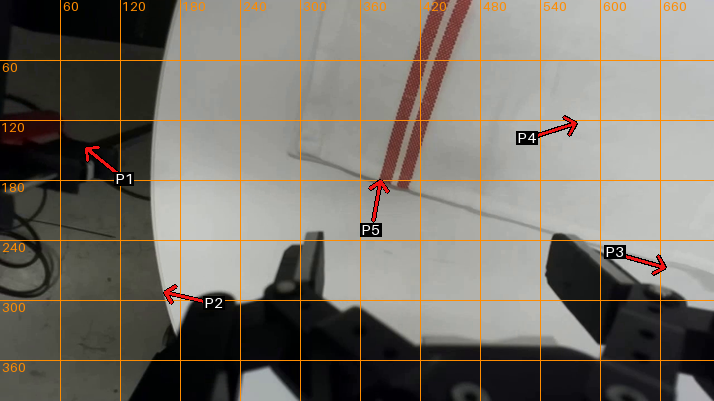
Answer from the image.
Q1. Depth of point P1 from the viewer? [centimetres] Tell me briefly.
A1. Seen from the camera, point P1 lies at a depth of 28 cm.

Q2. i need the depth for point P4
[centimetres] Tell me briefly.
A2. Point P4 appears at a camera distance of 31 cm.

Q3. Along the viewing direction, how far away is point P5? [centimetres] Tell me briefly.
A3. The camera sees point P5 at a depth of 34 cm.

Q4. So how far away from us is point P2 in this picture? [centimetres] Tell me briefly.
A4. The camera sees point P2 at a depth of 36 cm.

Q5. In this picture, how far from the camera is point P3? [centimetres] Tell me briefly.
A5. Point P3 lies at roughly 36 cm from the camera.

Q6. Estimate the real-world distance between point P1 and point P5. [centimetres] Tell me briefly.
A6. Point P1 and point P5 sit about 22 cm from each other.

